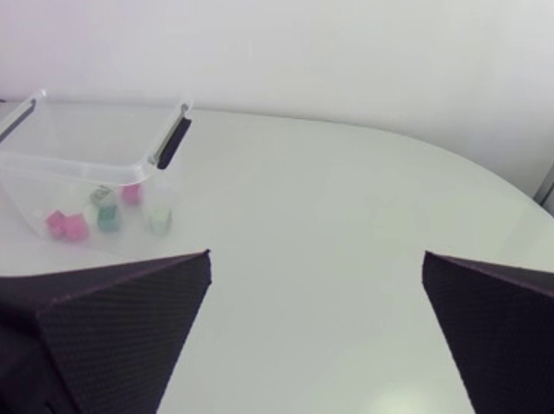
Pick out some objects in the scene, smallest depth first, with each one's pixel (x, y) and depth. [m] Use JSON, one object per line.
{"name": "pink cube", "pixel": [132, 195], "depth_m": 0.339}
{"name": "green cube", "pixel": [108, 219], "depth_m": 0.370}
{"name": "pink cube", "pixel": [55, 222], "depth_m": 0.380}
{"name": "pink cube", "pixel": [76, 227], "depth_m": 0.384}

